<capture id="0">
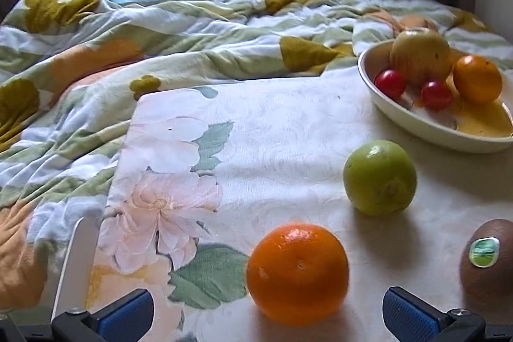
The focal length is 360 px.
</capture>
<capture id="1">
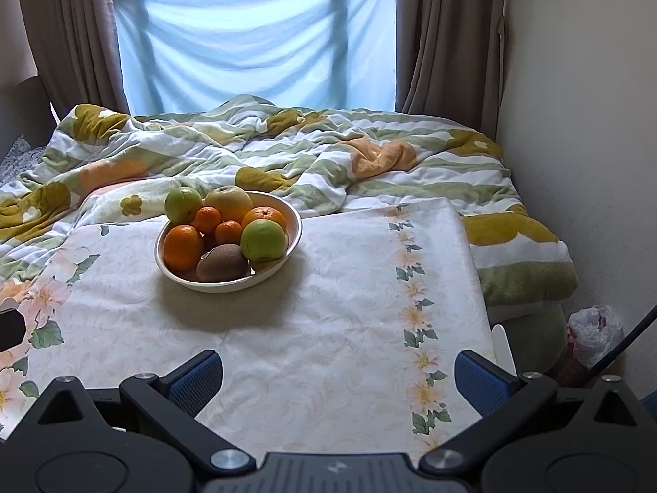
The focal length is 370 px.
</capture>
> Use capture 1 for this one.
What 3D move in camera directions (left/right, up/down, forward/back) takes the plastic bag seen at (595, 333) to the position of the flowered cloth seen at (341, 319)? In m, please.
0.574m left, then 0.092m up, then 0.260m back
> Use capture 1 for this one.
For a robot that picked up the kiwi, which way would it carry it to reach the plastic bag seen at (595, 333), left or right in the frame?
right
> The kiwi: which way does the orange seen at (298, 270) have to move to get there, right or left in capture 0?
right
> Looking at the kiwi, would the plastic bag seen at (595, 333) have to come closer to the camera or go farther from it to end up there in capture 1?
closer
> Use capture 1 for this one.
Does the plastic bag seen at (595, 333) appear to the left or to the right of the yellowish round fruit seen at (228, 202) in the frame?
right
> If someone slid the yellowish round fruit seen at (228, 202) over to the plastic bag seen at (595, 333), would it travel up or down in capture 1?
down
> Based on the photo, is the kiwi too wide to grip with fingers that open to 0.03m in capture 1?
yep
